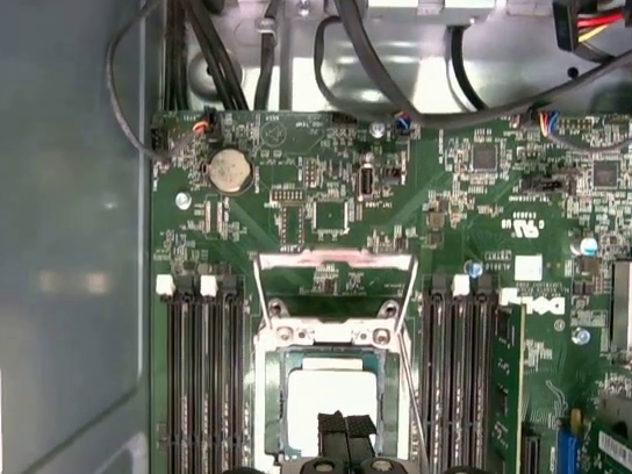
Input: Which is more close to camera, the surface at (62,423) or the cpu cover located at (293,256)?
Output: The surface at (62,423) is closest.
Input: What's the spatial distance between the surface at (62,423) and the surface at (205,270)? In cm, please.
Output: They're about 9.1 cm apart.
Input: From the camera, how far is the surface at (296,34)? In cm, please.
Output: Estimated at 24.1 cm.
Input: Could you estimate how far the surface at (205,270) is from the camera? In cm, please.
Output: That's 22.4 cm.
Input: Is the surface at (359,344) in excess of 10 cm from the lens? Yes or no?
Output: Yes.
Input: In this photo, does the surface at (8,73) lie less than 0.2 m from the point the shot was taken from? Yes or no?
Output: Yes.
